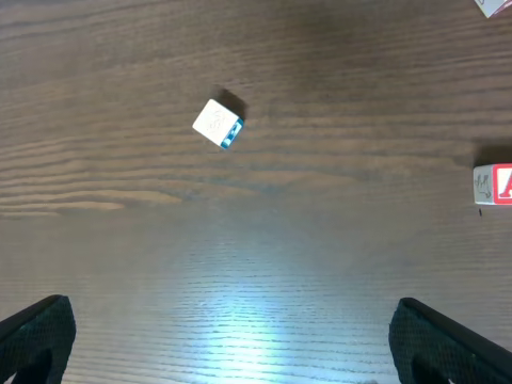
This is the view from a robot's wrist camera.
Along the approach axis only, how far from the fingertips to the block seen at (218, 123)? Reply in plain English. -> In the gripper's forward direction, the gap from the tips to the block seen at (218, 123) measures 8.7 in.
